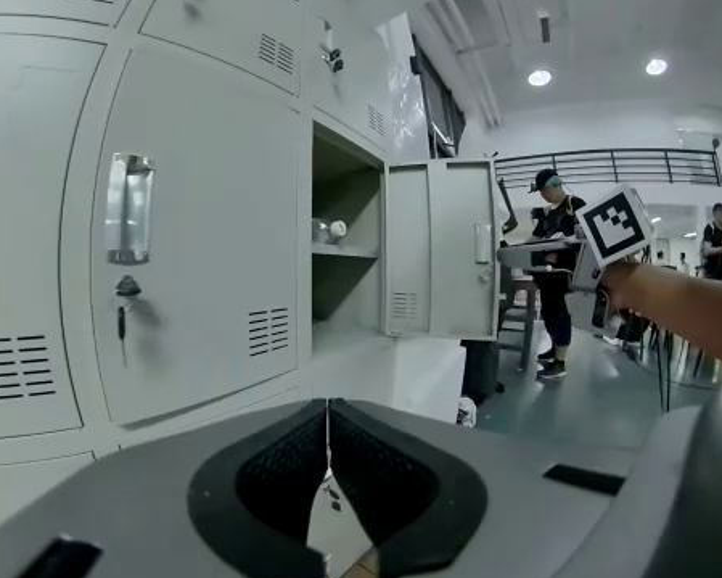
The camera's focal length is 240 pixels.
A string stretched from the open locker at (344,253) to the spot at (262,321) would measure 10.8 in.
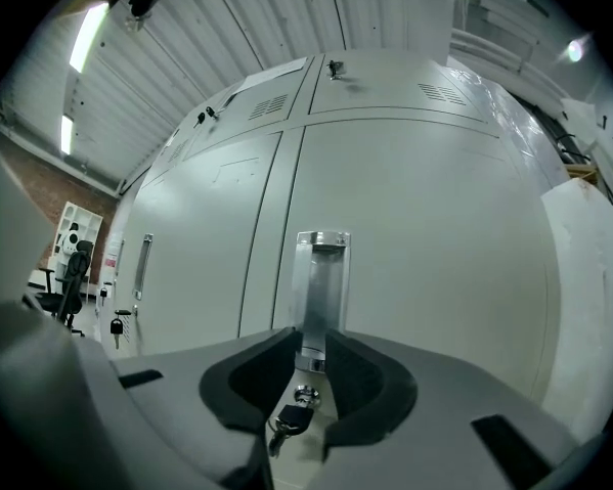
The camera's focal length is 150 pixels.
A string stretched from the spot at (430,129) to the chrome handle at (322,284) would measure 8.0 in.
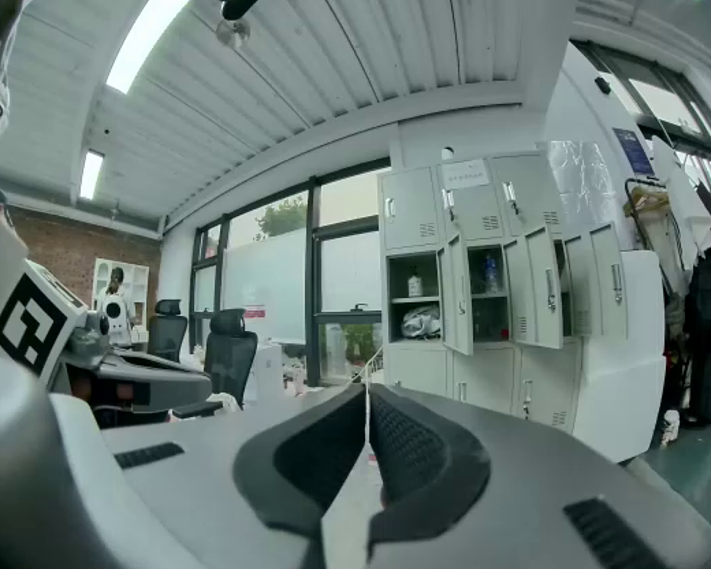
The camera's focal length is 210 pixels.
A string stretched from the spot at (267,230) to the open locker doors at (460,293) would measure 99.0 in.
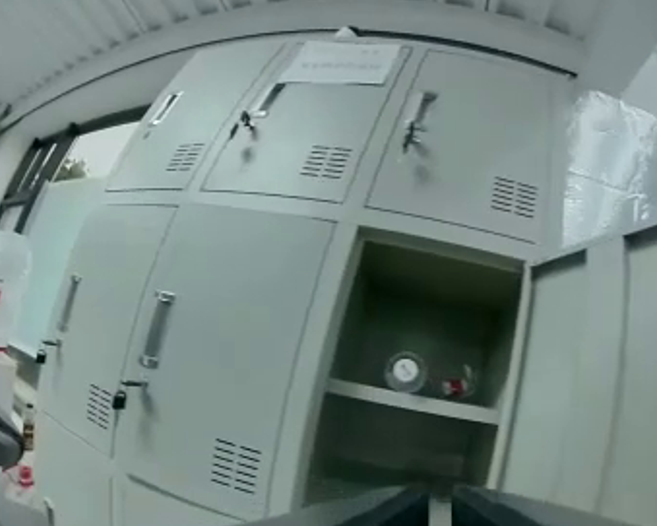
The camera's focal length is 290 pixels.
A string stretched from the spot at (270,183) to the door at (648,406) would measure 21.8 in.
